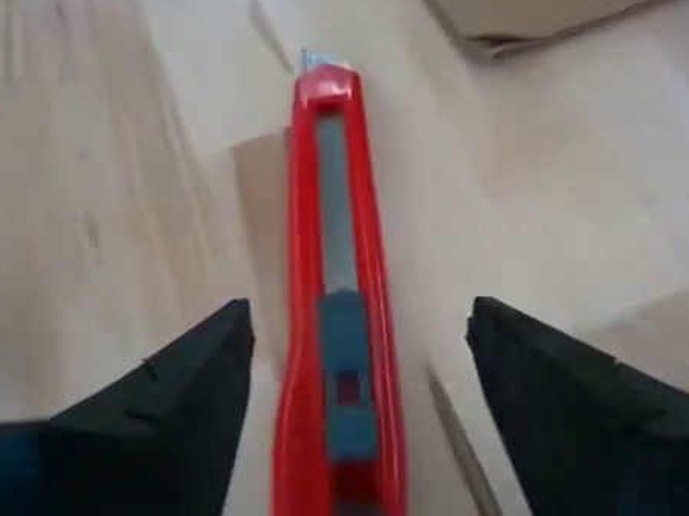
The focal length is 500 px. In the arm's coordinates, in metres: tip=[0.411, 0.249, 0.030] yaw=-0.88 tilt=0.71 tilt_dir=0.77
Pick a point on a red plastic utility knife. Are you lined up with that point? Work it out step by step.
Red plastic utility knife: at (339, 445)
Going straight down, the gripper lands at: (377, 343)
Offset right in the image ≈ -0.010 m
Offset up in the image ≈ -0.026 m
Image right, in the arm's axes = (cos(yaw), sin(yaw)) = (cos(-0.88), sin(-0.88)) = (0.637, -0.771)
Image up, in the arm's axes = (-sin(yaw), cos(yaw)) = (0.771, 0.637)
Move = offset right * image right + offset up * image up = -0.010 * (0.637, -0.771) + (-0.026) * (0.771, 0.637) = (-0.026, -0.009) m
Target = tip + move = (0.411, 0.249) + (-0.026, -0.009) = (0.385, 0.240) m
Length of the move = sqrt((-0.026)^2 + (-0.009)^2) = 0.028 m
Lined up (within 0.02 m)? 0.028 >= 0.02, so no
